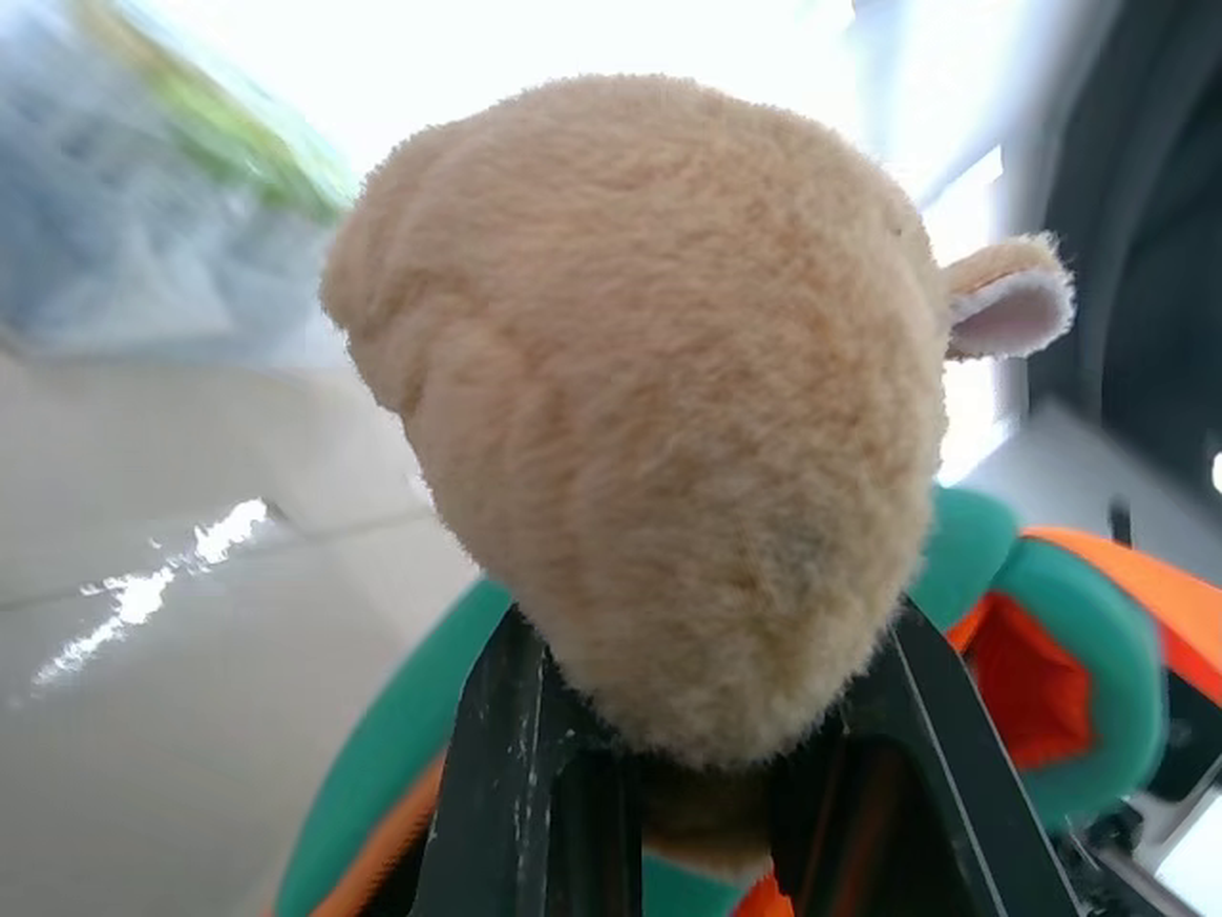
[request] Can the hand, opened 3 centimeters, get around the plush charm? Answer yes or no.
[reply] No
